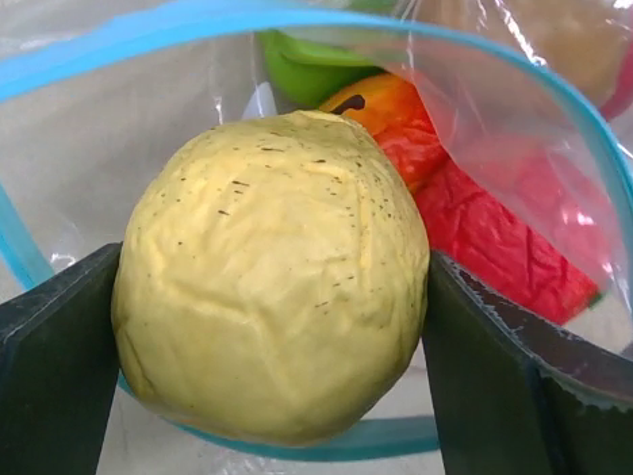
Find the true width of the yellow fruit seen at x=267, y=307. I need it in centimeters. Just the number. 6
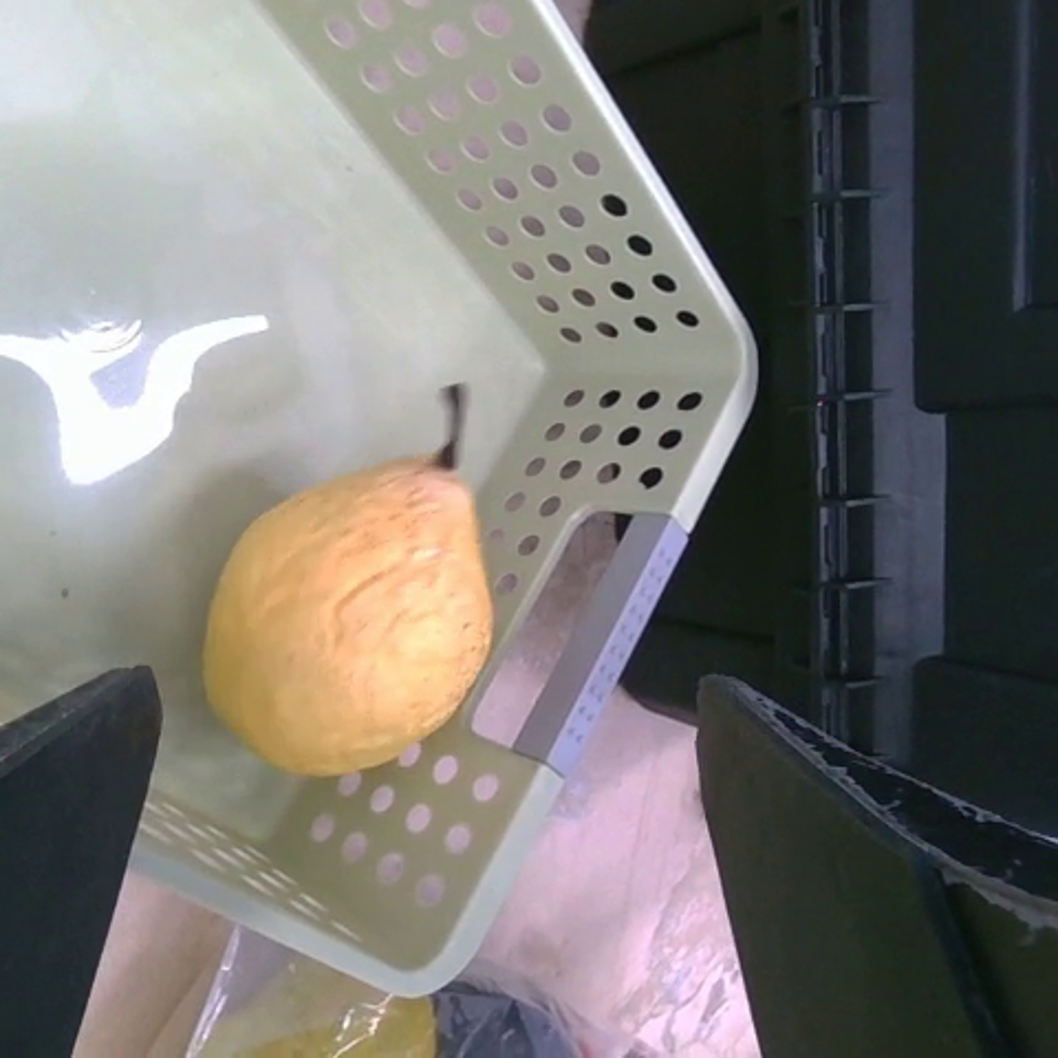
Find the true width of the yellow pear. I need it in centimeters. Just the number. 8
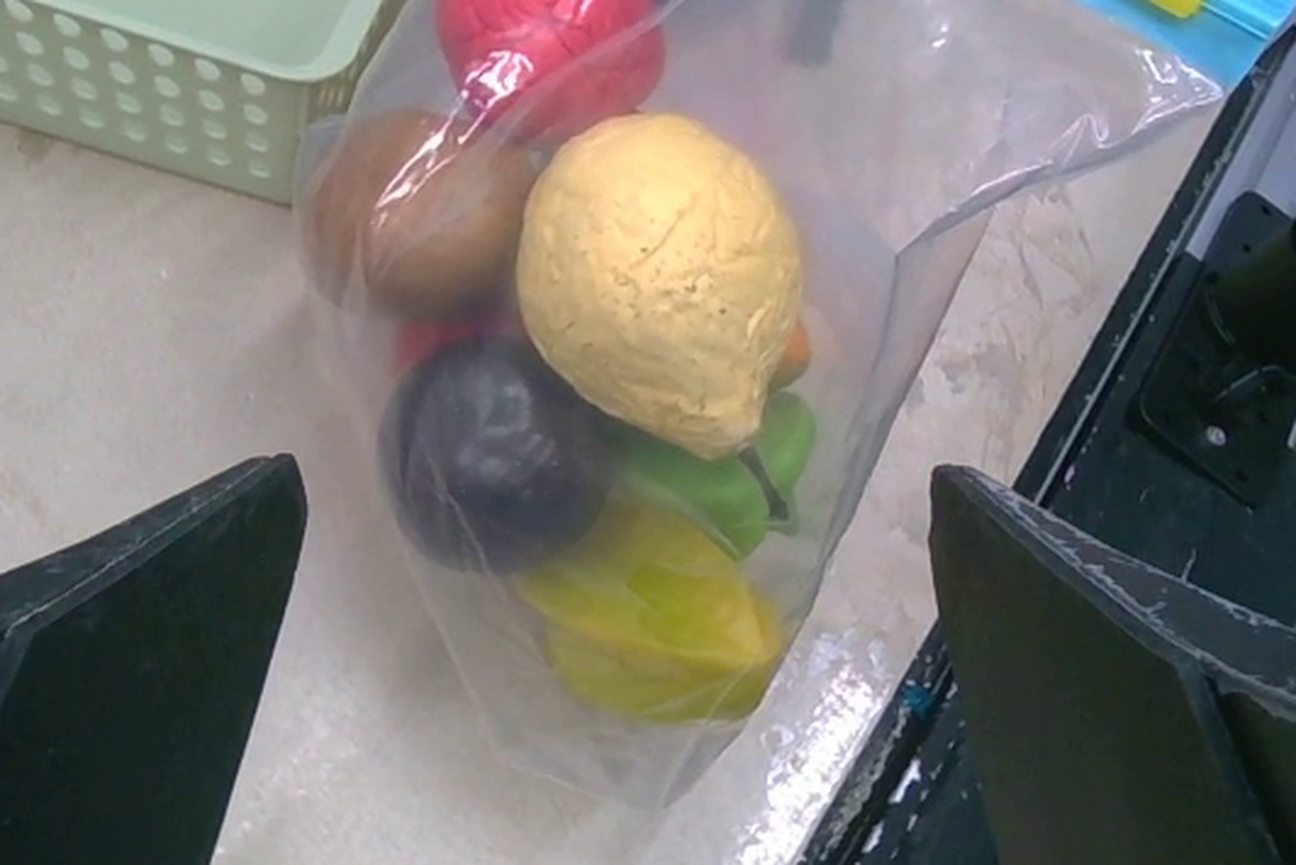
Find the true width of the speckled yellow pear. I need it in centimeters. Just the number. 7
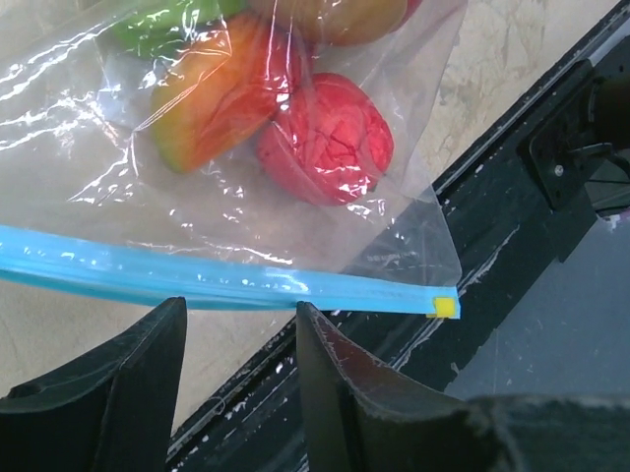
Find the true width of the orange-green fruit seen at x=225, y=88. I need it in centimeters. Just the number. 5
